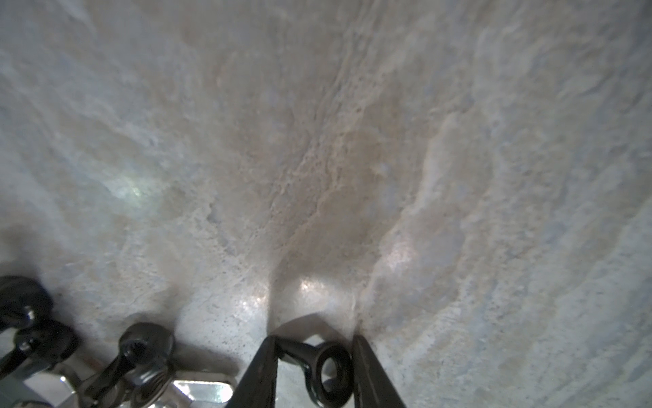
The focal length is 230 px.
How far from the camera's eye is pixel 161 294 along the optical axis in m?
0.09

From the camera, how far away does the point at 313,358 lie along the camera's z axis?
85mm

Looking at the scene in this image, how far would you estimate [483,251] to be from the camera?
0.07m

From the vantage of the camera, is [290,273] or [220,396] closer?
[290,273]

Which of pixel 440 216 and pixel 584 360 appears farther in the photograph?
pixel 584 360

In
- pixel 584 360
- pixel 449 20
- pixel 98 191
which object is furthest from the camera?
pixel 584 360

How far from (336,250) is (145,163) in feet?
0.21

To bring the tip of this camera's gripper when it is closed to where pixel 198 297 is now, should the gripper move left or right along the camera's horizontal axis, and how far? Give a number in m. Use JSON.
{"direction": "left", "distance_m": 0.044}

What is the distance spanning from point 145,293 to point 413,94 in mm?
111

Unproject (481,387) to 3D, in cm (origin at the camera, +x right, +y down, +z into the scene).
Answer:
(7.6, 7.3, 10.4)

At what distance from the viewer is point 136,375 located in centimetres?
9.4

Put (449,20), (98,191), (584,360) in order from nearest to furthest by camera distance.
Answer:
(449,20) → (98,191) → (584,360)

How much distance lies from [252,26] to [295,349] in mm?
97

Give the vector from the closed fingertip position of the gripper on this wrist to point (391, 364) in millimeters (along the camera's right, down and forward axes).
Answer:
(34, 10, 6)

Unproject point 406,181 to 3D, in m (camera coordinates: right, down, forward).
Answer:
(0.026, -0.010, 0.066)

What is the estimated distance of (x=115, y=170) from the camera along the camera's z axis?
0.07 metres

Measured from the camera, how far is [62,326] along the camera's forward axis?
3.75 inches

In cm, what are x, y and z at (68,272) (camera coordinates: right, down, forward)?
(-9.3, 1.9, 8.5)

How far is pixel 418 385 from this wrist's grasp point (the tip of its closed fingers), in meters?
0.06

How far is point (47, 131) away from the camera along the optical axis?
6.5 cm

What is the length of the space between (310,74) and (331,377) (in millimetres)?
104

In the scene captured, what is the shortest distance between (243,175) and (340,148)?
1.15 inches

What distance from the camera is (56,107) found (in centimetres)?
6.2

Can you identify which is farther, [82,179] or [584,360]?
[584,360]

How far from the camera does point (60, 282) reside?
8.8cm

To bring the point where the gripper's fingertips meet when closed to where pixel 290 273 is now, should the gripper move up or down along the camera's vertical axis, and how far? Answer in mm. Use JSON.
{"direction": "up", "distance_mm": 32}
